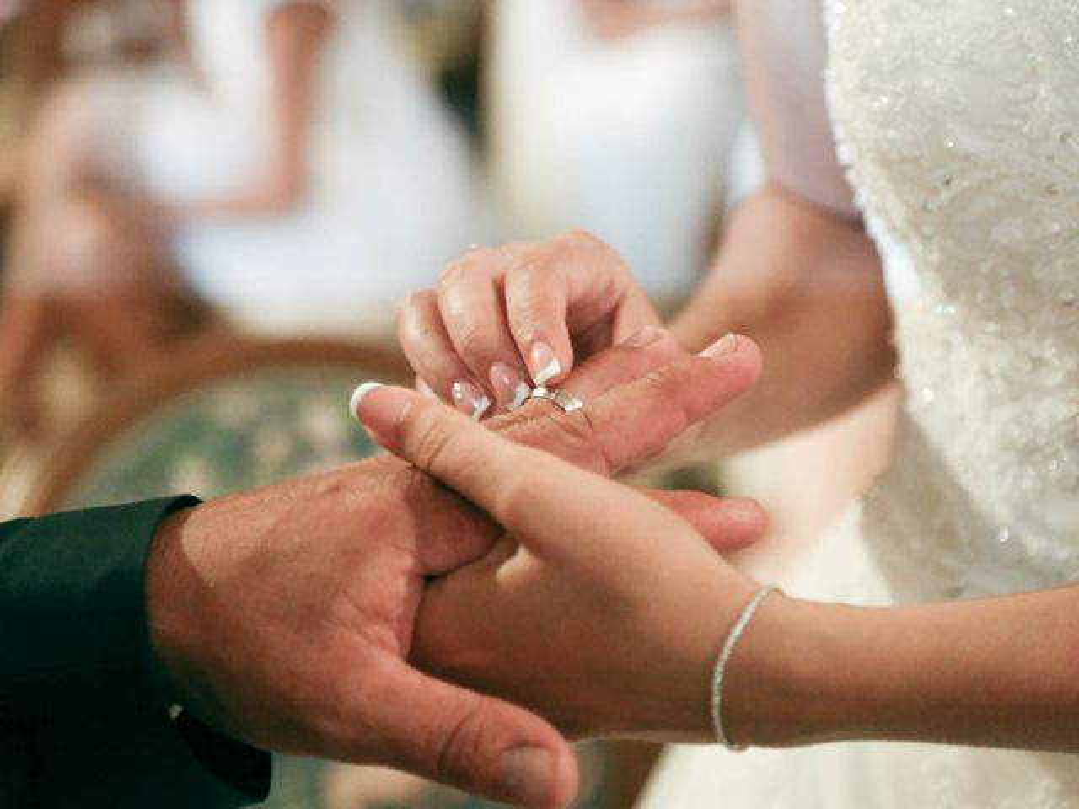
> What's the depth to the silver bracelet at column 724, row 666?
66.1 cm
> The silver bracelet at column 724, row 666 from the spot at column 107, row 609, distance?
21.7 cm
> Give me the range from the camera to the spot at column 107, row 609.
68.5 cm
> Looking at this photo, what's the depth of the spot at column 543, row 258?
76.7 cm
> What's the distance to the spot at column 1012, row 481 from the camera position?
82.0 cm
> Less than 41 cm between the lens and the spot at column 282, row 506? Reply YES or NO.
NO
